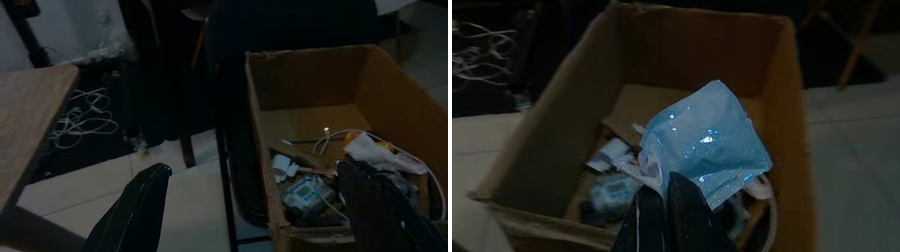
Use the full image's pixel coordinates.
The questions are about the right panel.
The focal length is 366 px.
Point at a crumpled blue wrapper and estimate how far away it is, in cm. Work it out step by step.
Location: (708, 143)
Edges: (663, 109), (726, 199)
Apparent size = √((726 - 663)² + (199 - 109)²) = 110 px
True size ≈ 4.1 cm
Distance from the camera = focal length · true size / apparent size = 366 · 4.1 / 110 = 13.6 cm
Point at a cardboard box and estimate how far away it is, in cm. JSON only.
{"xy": [553, 116], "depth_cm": 45.3}
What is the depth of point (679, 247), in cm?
7.6
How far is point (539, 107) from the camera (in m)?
0.43
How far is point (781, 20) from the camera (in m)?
0.59
